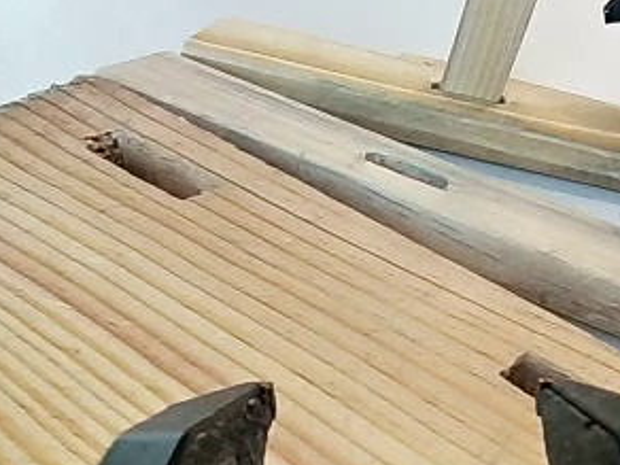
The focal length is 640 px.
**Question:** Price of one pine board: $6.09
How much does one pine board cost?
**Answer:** $6.09

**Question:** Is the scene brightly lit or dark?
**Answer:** Brightly lit

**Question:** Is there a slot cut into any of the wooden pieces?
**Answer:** Yes, there are slots cut into the wood.

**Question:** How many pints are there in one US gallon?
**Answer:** There are eight pints in one US gallon.

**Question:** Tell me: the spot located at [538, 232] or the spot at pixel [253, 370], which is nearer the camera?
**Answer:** spot at pixel [253, 370]

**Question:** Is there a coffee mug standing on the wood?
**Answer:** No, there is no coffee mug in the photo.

